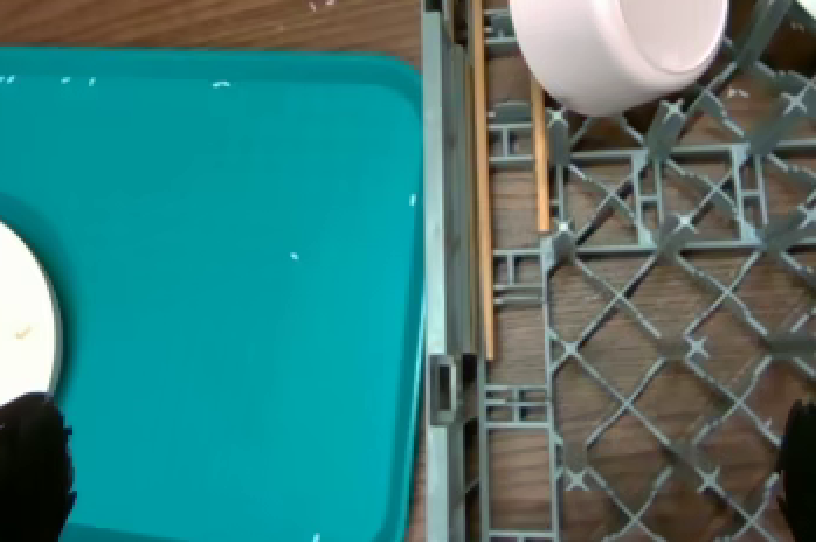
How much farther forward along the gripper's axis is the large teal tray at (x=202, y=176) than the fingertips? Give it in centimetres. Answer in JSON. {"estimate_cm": 35.6}
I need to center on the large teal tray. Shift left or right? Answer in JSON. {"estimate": "left"}
